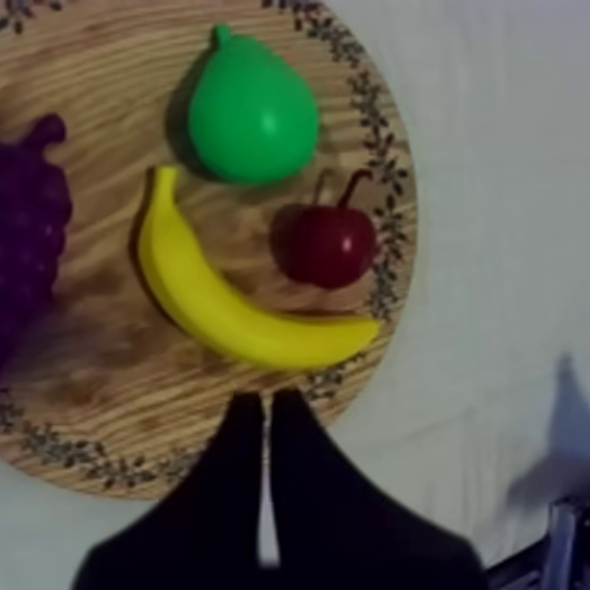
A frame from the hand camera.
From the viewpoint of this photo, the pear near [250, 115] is 30 centimeters away.
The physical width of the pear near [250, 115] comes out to 7 centimeters.
